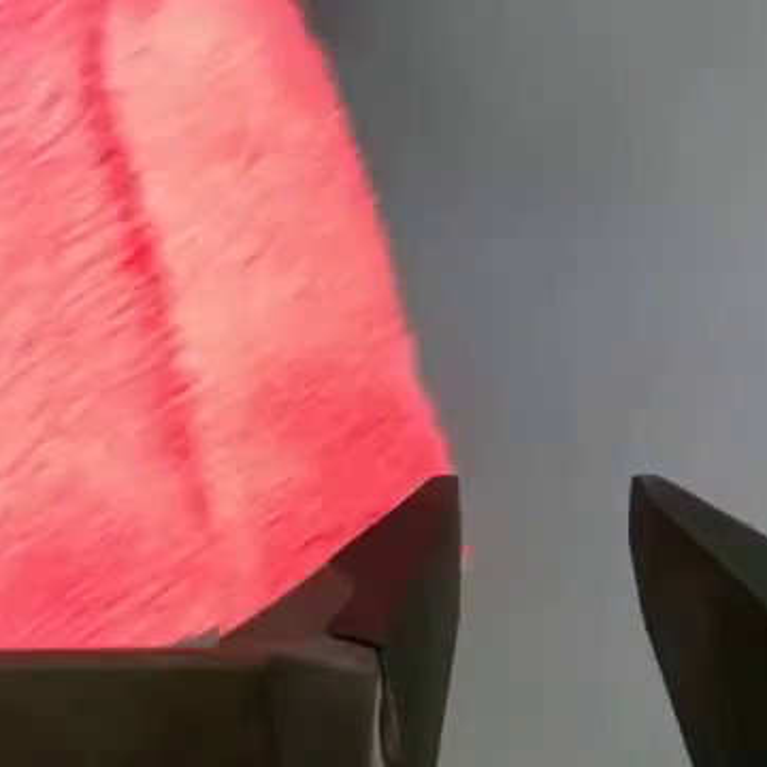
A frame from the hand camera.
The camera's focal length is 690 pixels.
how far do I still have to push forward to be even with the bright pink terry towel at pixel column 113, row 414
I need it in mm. 18 millimetres.
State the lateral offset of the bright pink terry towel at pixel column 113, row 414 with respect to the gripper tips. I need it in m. 0.076 metres to the left.
